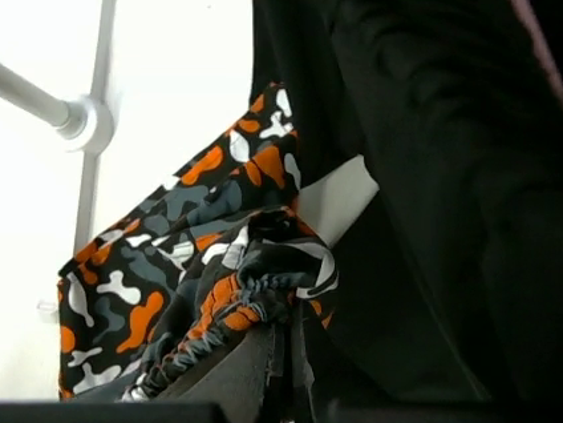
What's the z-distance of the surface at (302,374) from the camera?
The camera is 8.9 cm from the surface at (302,374).

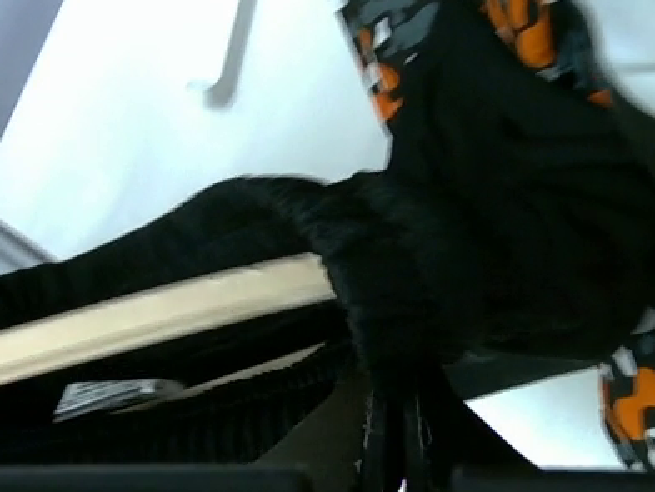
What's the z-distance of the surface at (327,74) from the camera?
The camera is 53.4 cm from the surface at (327,74).

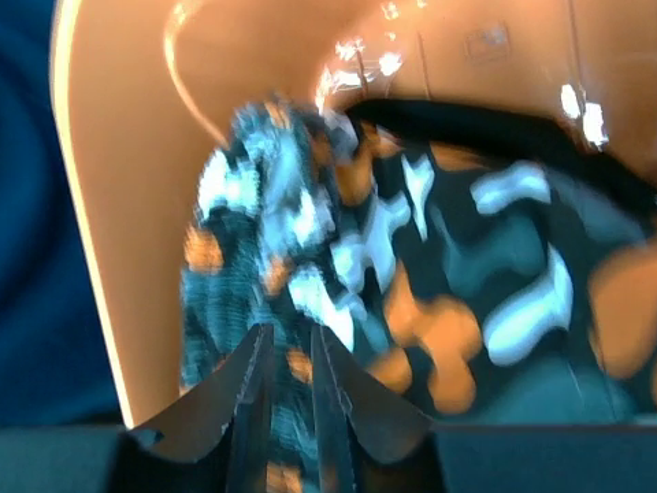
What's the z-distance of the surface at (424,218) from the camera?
The camera is 19.0 cm from the surface at (424,218).

